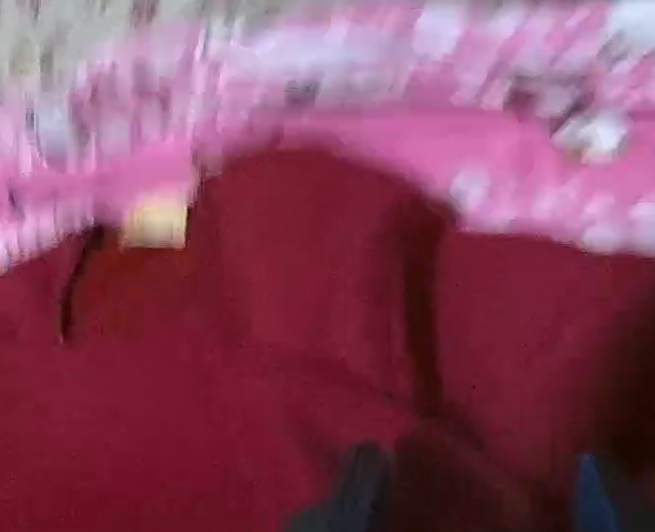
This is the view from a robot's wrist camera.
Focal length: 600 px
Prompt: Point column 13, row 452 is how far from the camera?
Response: It's about 19.6 cm away.

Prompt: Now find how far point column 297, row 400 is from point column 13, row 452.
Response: approx 12.5 cm

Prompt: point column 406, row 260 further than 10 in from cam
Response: nope

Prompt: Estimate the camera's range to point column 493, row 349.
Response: Around 15.3 cm.

